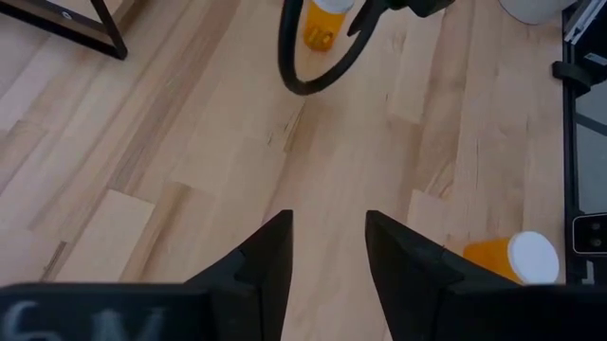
### If the bottle at <323, 29> is handed over to where the white cap at <532, 252> sits, which way does it travel in the image, right or left?
Right.

### A lid slides in horizontally and hides the bottle at <323, 29> only after hiding the white cap at <532, 252>. From which side of the image does it enter: left or right?
Right.

